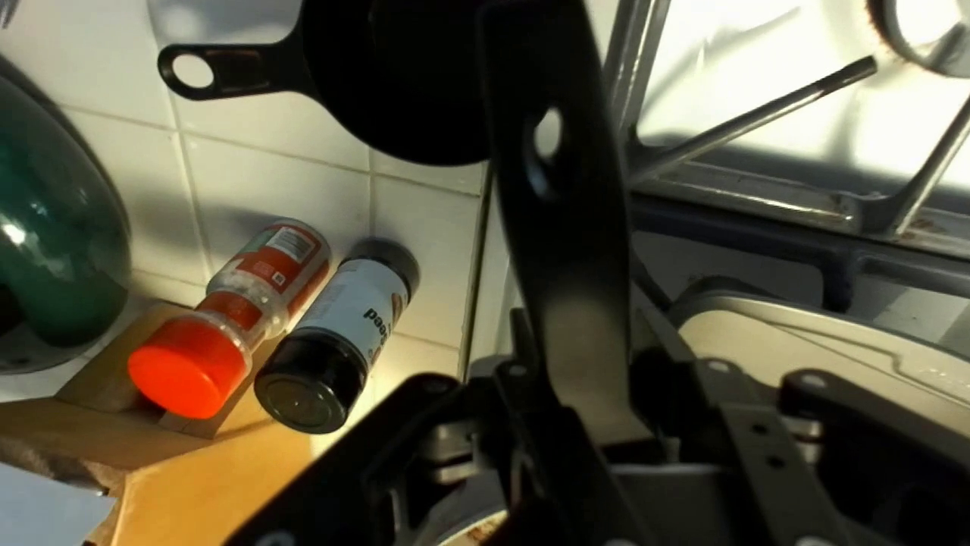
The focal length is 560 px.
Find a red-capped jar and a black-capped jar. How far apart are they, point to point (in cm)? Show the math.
Red-capped jar: at (228, 318), depth ≈ 26.4 cm
Black-capped jar: at (341, 334), depth ≈ 25.9 cm
Gap in the image plane ≈ 5.6 cm
Depth gap = 26.4 - 25.9 = 0.5 cm
Distance = sqrt(gap in the image plane^2 + depth gap^2) = sqrt(5.6^2 + 0.5^2) = 5.6 cm
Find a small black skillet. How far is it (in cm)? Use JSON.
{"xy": [402, 83], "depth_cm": 25.2}
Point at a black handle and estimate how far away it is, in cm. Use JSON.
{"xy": [559, 227], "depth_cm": 11.6}
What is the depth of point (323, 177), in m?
0.302
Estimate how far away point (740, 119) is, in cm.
24.5
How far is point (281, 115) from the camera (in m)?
0.287
